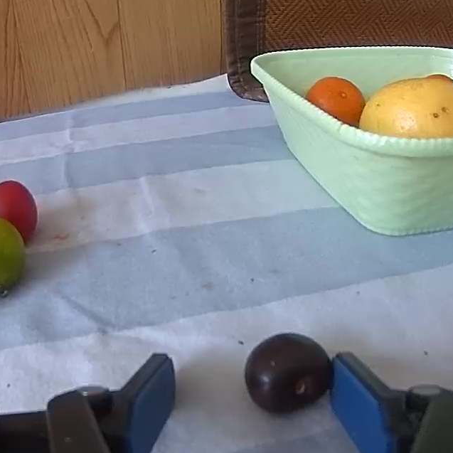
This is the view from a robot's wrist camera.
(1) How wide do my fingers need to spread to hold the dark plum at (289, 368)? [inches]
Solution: 1.0
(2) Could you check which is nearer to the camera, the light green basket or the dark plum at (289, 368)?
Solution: dark plum
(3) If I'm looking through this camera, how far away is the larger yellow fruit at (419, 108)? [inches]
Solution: 8.8
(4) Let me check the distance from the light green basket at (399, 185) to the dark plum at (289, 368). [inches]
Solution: 4.0
